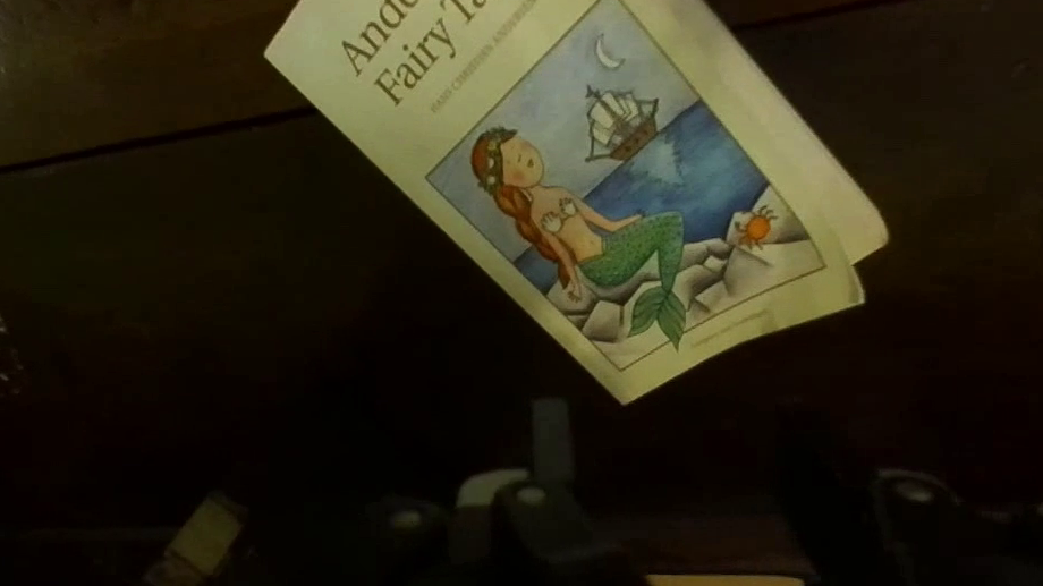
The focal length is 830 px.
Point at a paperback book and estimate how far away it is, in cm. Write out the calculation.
Position in the image: (579, 178)
Edges: (470, 256), (709, 11)
Size in pixels = sqrt((709 - 470)**2 + (256 - 11)**2) = 342 px
Physical size ~ 12.8 cm
Distance from the camera = focal length * physical size / size in pixels = 830 * 12.8 / 342 = 31.1 cm
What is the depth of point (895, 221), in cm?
31.2
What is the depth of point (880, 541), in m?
0.120
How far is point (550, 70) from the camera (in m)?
0.291
